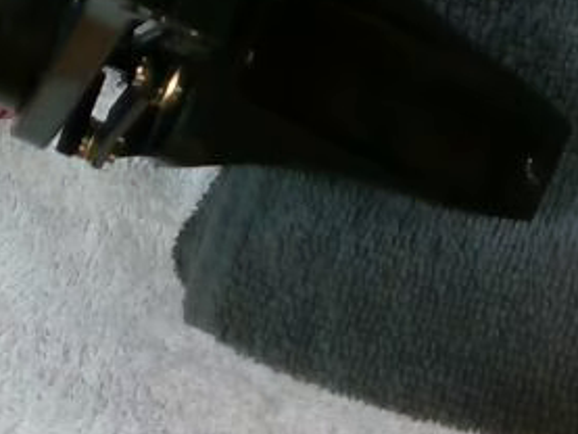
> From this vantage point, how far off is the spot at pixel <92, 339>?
Roughly 34.5 centimeters
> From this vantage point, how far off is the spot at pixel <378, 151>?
Roughly 23.5 centimeters
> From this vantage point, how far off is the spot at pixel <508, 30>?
Roughly 28.8 centimeters
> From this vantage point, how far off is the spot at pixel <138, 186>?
Roughly 34.2 centimeters
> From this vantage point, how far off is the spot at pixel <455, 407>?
Roughly 28.5 centimeters
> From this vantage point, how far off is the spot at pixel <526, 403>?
Roughly 27.8 centimeters
